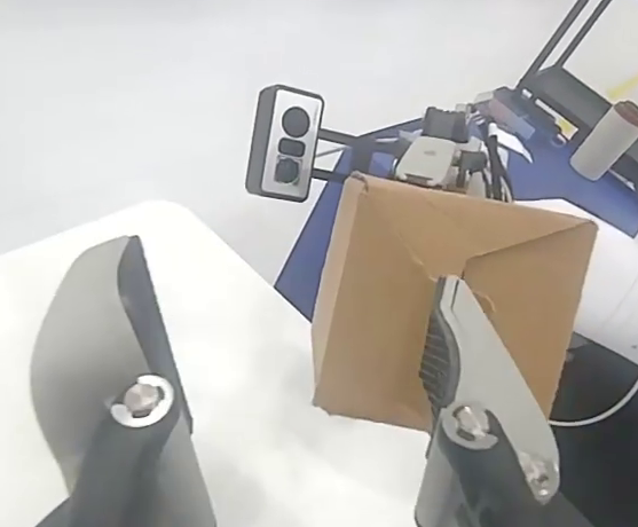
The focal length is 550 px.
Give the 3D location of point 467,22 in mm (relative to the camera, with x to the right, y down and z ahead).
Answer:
(1226, -1984, 4596)

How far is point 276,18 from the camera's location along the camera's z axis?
3.18 m

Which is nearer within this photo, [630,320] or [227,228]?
[630,320]

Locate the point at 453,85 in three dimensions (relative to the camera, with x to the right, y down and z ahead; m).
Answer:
(0.845, -1.121, 3.516)

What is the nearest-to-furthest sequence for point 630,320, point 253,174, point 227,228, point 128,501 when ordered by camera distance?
point 128,501
point 253,174
point 630,320
point 227,228

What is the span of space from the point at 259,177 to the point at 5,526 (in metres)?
0.37

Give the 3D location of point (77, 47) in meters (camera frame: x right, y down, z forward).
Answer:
(-0.980, -0.875, 2.235)

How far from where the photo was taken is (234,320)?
692mm

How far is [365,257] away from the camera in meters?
0.18

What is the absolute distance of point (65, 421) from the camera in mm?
93

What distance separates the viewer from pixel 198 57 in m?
2.55

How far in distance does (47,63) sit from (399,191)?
90.54 inches

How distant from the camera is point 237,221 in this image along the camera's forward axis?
189.0 cm

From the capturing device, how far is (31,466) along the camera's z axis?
1.572 feet

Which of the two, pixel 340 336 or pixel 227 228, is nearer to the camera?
pixel 340 336

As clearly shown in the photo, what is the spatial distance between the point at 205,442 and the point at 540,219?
0.47 metres

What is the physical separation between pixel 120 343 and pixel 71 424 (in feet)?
0.05

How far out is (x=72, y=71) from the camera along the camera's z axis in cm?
211.0

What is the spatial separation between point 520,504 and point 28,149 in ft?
6.44

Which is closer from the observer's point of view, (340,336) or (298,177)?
(340,336)

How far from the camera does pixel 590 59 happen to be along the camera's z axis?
4.73 m

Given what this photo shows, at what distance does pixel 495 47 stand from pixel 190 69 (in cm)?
289.1

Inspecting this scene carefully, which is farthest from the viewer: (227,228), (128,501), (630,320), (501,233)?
(227,228)
